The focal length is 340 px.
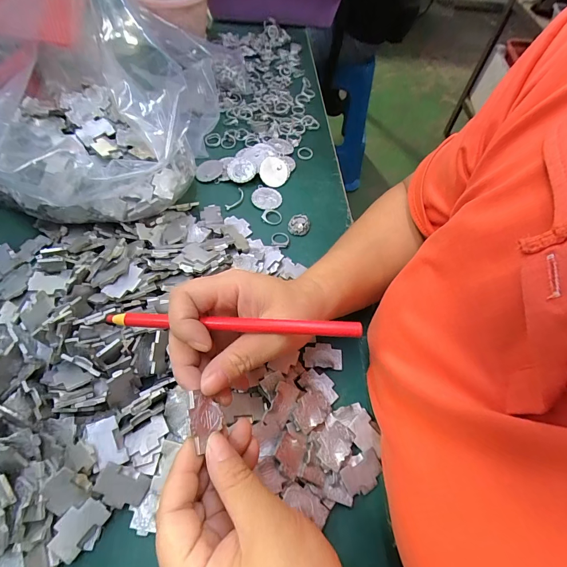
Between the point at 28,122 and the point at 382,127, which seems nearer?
the point at 28,122

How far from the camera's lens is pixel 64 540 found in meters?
0.223

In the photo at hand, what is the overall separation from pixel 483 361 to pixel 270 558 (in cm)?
14.1

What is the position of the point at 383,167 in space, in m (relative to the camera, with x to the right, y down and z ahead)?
(0.435, -0.505, 1.463)

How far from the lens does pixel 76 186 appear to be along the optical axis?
0.336 metres

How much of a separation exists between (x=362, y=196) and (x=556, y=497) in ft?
4.681

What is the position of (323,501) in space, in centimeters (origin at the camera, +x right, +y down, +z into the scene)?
(3.0, 16.3, 25.2)

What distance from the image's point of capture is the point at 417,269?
242mm

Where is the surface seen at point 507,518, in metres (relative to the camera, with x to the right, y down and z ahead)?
(0.095, 0.099, 0.142)

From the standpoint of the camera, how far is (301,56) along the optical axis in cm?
56.1

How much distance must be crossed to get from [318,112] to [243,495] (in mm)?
490

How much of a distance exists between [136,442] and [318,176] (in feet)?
1.176

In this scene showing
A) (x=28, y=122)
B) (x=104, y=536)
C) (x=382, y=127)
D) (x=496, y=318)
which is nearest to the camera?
(x=496, y=318)

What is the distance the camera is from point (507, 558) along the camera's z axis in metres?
0.137

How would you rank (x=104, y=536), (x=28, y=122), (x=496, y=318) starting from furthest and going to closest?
(x=28, y=122), (x=104, y=536), (x=496, y=318)

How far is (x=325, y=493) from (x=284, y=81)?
551 millimetres

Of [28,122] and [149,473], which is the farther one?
[28,122]

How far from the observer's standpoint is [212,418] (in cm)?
20.0

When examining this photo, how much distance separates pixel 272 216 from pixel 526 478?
1.085ft

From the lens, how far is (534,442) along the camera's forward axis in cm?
14.0

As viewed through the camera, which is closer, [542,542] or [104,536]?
[542,542]

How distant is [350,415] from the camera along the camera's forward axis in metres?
0.286

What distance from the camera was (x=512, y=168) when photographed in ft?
0.591
